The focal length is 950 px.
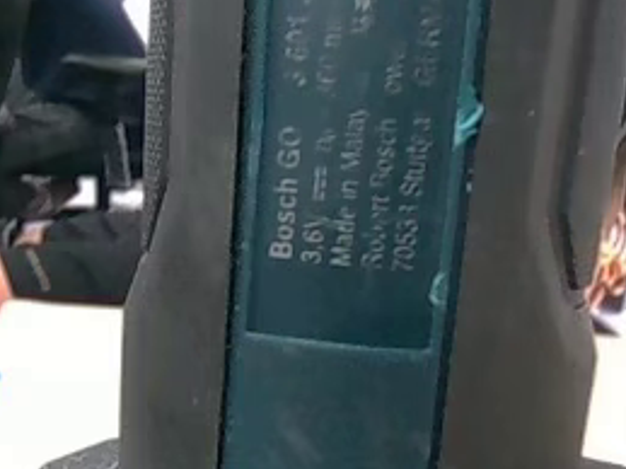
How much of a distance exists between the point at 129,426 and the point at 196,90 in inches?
1.02

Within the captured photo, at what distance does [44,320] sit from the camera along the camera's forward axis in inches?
24.99

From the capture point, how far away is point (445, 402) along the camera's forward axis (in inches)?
2.54

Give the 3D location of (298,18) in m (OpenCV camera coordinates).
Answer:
(-0.001, -0.014, 0.063)

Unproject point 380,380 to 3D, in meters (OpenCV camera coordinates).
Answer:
(0.005, 0.010, 0.064)

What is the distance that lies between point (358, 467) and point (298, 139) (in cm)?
2.2

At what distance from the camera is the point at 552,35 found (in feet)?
0.212

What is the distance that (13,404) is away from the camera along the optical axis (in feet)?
1.709

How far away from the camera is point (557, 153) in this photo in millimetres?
66

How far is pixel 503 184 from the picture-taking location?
6.4 cm

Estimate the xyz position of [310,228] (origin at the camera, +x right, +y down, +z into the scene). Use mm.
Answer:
(0, 0, 63)

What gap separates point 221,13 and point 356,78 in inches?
0.40

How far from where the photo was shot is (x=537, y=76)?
2.53 inches

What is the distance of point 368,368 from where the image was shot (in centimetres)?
6.4

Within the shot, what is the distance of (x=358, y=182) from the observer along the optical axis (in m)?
0.063
